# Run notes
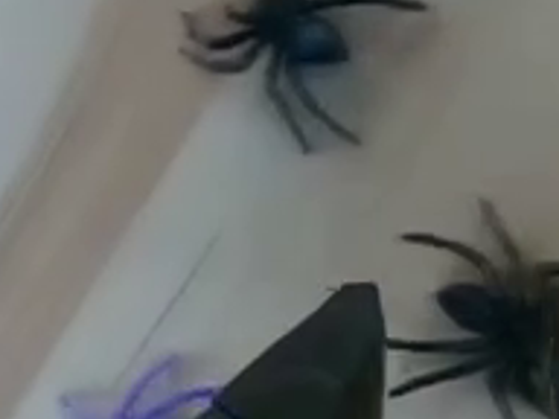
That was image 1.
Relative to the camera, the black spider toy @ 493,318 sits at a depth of 125 mm.
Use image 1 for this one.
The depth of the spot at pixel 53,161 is 145 mm.
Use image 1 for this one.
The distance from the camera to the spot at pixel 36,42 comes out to 144 mm.
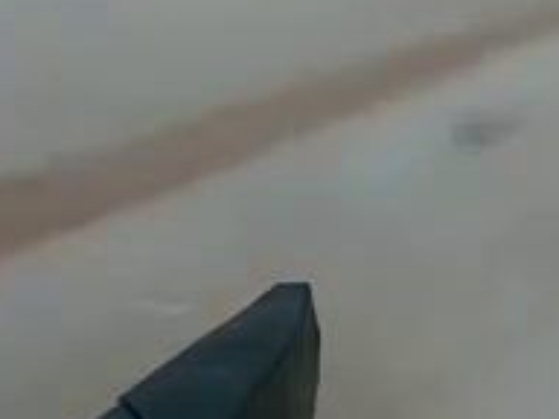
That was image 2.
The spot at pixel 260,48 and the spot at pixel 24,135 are 41 mm apart.
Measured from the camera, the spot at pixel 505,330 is 160 mm away.
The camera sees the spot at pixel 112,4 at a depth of 161 mm.
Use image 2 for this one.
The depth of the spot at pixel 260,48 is 163 mm.
